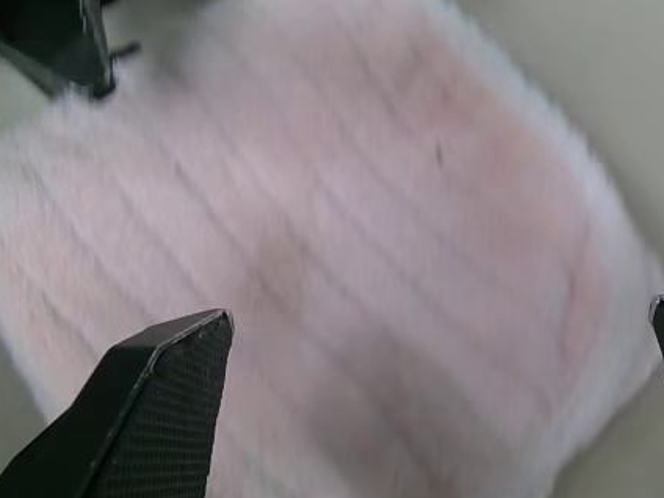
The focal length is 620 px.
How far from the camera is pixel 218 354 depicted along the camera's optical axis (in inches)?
3.85

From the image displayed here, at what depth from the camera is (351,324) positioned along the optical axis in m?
0.153

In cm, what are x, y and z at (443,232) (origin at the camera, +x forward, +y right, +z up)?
(16.2, 3.0, 0.4)

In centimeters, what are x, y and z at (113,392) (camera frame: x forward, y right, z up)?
(6.8, -2.3, -1.5)

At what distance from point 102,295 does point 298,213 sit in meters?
0.058

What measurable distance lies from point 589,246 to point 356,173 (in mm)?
66

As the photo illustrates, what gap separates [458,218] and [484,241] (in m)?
0.010

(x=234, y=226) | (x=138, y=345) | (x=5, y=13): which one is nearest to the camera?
(x=138, y=345)

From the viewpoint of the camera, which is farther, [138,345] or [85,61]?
[85,61]

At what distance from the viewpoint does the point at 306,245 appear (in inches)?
6.58

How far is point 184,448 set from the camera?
7.9 cm

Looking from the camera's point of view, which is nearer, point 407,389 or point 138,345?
point 138,345

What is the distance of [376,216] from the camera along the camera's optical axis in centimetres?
16.8

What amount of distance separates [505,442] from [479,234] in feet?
0.179

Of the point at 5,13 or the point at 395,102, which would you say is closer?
the point at 5,13

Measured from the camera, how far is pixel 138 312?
0.169 m

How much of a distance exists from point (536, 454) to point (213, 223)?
104mm

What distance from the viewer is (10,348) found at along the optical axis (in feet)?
0.588

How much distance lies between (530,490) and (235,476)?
0.218 ft

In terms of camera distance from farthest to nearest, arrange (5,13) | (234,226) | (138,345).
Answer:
(234,226) → (5,13) → (138,345)

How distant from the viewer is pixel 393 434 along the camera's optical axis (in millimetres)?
138

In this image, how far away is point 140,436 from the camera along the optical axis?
0.066 metres

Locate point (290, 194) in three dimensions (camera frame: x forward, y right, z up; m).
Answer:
(0.176, -0.011, 0.015)
